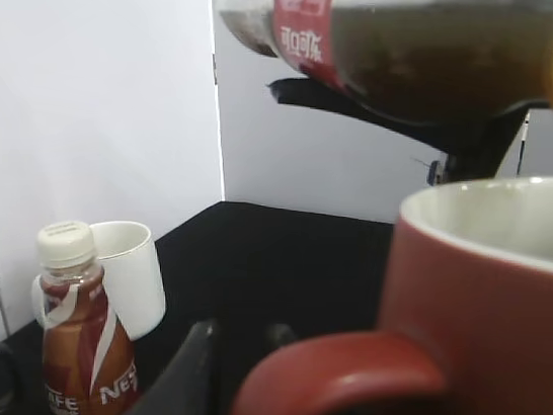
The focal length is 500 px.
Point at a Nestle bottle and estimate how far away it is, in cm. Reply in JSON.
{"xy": [88, 354], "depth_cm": 30.6}
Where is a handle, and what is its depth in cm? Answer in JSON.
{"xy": [0, 351], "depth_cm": 34.6}
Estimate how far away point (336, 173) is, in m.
0.733
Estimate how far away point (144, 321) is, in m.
0.468
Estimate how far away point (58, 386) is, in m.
0.309
